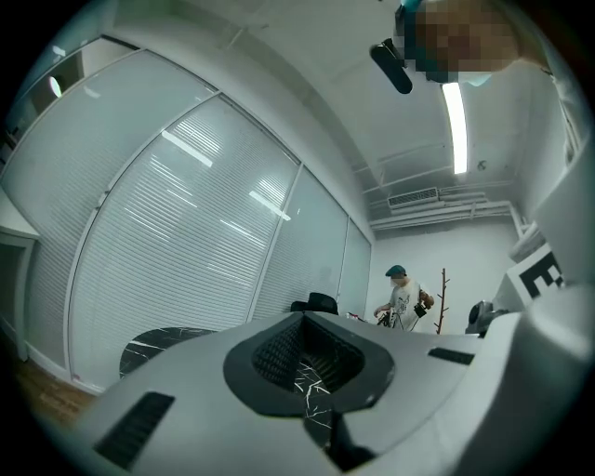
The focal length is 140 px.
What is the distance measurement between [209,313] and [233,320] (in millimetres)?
167

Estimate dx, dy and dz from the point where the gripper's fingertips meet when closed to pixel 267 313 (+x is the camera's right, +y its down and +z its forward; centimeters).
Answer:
(-24.5, 51.3, 86.1)

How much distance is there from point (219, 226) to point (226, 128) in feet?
2.596

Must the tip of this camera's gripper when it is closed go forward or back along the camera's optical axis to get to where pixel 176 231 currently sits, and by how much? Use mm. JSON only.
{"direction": "forward", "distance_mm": 519}

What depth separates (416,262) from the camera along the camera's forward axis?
202.4cm

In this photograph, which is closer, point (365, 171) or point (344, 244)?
point (344, 244)

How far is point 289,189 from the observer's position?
127.6 centimetres

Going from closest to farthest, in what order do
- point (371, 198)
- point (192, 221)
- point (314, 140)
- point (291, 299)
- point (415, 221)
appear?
point (192, 221), point (291, 299), point (314, 140), point (415, 221), point (371, 198)

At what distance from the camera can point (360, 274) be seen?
2.110m

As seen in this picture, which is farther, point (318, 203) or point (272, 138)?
point (318, 203)

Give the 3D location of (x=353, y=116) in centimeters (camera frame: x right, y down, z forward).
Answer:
(77.1, -171.7, 152.2)

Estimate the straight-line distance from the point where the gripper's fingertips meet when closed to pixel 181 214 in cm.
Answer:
88.6

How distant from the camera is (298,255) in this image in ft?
4.145

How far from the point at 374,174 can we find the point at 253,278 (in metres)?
2.593

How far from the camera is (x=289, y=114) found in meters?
1.374

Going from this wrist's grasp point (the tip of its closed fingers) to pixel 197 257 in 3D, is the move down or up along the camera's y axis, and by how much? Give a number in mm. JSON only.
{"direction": "down", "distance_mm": 58}

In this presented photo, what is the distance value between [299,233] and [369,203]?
7.273ft

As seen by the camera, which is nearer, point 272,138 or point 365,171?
point 272,138

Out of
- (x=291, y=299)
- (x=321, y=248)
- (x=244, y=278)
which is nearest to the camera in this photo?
(x=244, y=278)

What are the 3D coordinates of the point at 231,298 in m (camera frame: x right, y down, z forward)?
(-0.430, 0.388, 0.814)

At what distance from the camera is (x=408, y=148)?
161.1 cm

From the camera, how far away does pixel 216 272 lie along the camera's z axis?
0.771 m

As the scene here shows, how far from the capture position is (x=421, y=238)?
214.6 centimetres

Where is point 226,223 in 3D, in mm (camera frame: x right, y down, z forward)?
(-468, -99, 846)

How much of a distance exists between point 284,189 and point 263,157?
0.338 meters

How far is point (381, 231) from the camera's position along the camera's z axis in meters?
2.765

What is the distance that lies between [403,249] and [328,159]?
2102 millimetres
